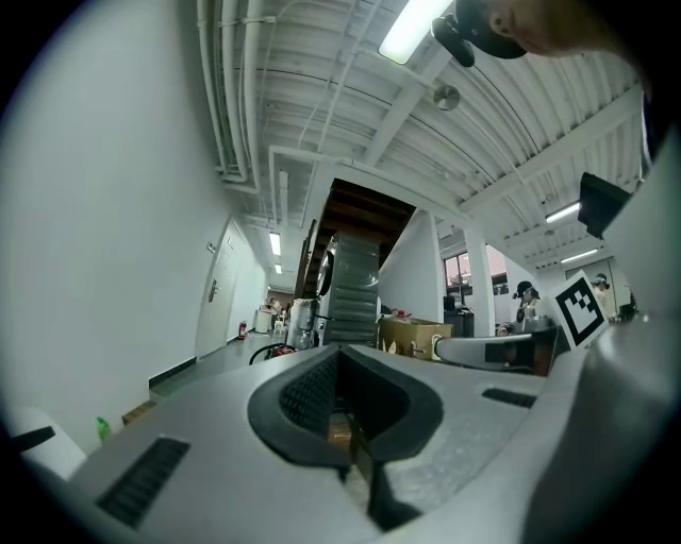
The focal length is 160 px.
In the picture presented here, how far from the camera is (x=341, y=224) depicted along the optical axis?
2.273 meters

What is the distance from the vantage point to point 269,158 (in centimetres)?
132.5

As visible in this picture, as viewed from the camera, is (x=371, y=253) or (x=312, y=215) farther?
(x=312, y=215)

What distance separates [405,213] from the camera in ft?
7.256

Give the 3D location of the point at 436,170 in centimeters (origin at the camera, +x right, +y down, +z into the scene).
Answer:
(117.0, -120.9, 158.5)

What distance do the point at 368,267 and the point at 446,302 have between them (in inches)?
56.24

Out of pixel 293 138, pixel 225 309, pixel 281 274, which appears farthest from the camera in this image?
pixel 281 274

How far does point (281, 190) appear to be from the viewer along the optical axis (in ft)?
5.972

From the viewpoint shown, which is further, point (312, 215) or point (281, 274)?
point (281, 274)

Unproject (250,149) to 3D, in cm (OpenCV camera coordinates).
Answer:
(-82.6, -112.4, 116.5)

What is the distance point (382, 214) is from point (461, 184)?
4.000ft

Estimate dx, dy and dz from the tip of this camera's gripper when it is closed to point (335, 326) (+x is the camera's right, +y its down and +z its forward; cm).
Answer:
(-4.3, 42.1, 119.0)

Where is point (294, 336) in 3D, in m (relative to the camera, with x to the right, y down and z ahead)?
(-0.598, 0.868, 1.975)

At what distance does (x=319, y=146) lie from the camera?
4.210 feet

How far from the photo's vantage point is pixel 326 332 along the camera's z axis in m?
1.265

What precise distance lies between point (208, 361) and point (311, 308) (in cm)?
158.2

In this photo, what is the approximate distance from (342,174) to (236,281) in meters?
2.579

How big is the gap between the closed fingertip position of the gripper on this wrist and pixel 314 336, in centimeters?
140.4

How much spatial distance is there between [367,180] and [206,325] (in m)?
2.757

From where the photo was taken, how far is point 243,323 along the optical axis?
3.309 meters

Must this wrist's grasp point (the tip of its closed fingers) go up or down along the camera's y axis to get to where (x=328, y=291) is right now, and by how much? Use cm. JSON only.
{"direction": "down", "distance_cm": 13.8}

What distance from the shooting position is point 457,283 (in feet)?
12.296

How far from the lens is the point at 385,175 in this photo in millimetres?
1584

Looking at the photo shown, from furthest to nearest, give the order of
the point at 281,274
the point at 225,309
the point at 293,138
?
the point at 281,274, the point at 225,309, the point at 293,138

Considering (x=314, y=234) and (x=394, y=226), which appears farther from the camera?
(x=314, y=234)

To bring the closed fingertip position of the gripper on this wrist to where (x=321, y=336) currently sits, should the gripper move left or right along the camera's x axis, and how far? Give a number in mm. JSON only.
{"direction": "left", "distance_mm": 158}

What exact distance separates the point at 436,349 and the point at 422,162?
2122 mm
